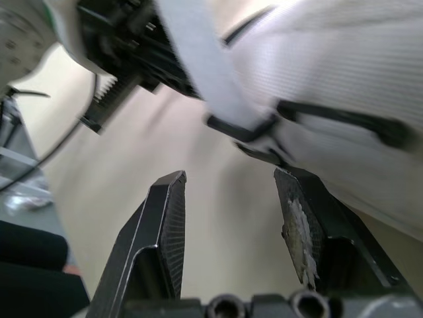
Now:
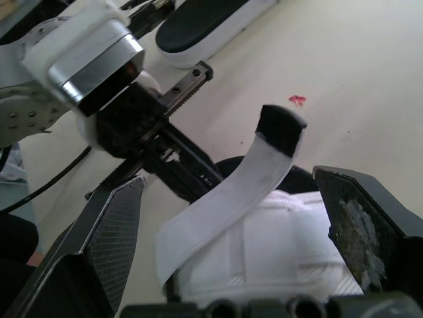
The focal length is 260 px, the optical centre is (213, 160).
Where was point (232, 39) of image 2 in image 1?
out of view
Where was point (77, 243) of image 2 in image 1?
on the gripper
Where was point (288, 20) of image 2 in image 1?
out of view
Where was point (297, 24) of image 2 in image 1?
out of view
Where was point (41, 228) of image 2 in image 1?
[57, 199]
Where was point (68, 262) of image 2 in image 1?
on the gripper
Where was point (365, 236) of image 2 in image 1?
on the gripper
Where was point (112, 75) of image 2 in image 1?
out of view
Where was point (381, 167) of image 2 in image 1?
out of view
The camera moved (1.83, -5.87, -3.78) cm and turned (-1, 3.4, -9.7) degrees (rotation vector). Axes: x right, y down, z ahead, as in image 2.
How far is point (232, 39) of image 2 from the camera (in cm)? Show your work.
In image 1: out of view, so can't triangulate
Depth by eye: about 25.9 cm
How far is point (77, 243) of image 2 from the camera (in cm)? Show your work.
In image 1: it moves with the camera, so can't triangulate
Depth by eye: about 6.0 cm
